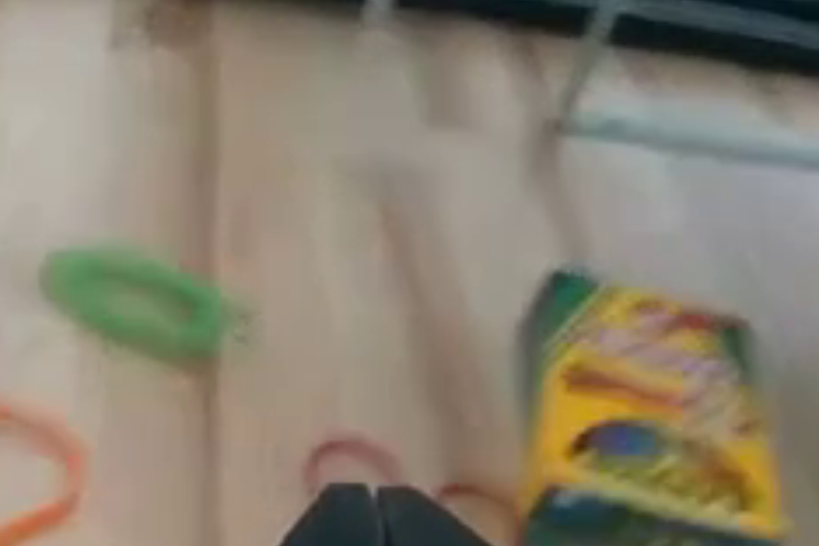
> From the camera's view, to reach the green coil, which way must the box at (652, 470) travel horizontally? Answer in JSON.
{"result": "left"}
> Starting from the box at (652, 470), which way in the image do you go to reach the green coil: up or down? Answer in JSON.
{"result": "up"}
